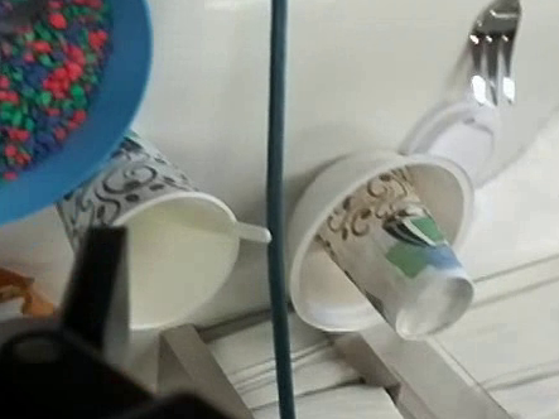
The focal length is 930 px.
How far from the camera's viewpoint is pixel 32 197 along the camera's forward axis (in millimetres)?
482

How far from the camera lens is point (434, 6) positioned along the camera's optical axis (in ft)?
2.094

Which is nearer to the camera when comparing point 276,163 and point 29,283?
point 276,163

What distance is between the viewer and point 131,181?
1.565 feet

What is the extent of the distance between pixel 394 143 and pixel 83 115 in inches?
11.15

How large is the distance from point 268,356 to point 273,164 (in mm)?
247

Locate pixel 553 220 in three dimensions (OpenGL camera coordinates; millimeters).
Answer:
(248, -9, -870)

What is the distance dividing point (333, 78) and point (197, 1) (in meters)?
0.129

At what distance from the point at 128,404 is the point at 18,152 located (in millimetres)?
399

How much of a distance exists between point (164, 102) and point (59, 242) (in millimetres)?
113

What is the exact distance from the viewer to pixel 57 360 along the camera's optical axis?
11.2cm

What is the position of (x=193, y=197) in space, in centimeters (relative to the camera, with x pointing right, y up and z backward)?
(-4.4, 0.6, -46.5)

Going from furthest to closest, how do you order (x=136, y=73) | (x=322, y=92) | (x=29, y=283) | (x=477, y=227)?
1. (x=477, y=227)
2. (x=322, y=92)
3. (x=29, y=283)
4. (x=136, y=73)

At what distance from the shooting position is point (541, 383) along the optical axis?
796 millimetres

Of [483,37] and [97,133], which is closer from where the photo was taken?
[97,133]

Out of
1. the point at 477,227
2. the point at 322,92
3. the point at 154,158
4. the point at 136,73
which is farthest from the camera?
the point at 477,227

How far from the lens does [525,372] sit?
79.9 cm

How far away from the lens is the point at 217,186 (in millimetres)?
629

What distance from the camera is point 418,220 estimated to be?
0.648 m

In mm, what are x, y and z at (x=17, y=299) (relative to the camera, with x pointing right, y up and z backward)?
(-169, -58, -584)

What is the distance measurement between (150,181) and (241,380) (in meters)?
0.242

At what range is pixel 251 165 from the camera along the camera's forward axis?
0.635 meters
